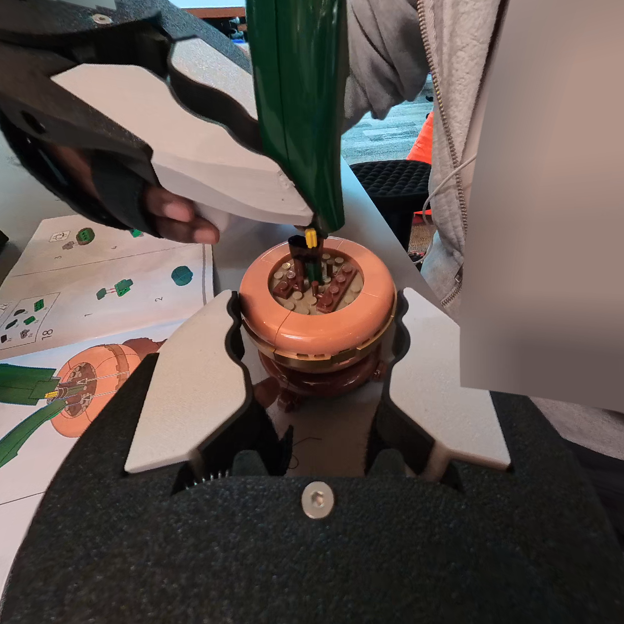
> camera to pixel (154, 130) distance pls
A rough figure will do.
roughly 9 cm
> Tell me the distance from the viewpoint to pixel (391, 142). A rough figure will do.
roughly 212 cm
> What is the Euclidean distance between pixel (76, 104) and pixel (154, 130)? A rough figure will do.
roughly 2 cm
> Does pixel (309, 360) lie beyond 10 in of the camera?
nope
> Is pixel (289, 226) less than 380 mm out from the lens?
yep
